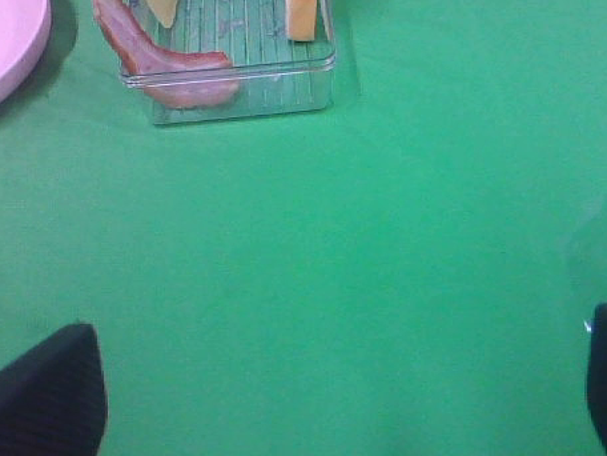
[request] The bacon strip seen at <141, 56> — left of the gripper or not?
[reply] yes
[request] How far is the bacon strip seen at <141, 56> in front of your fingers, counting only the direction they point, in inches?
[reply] 12.6in
